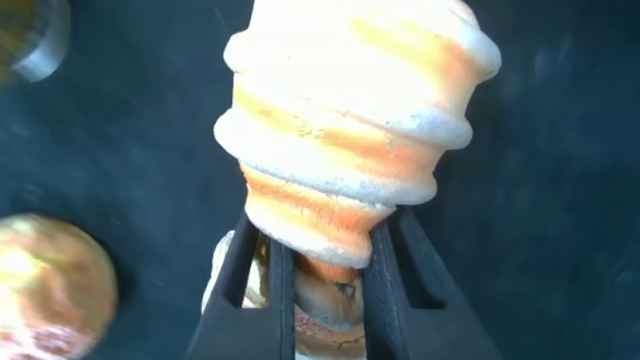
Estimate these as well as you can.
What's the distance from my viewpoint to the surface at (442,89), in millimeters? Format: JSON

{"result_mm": 84}

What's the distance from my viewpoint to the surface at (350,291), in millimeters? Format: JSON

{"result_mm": 98}

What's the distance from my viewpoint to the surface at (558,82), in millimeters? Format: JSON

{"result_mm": 167}

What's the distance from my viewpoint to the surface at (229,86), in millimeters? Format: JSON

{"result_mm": 175}

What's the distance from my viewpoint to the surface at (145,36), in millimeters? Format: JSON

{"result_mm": 171}

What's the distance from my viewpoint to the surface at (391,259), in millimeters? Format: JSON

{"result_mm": 87}

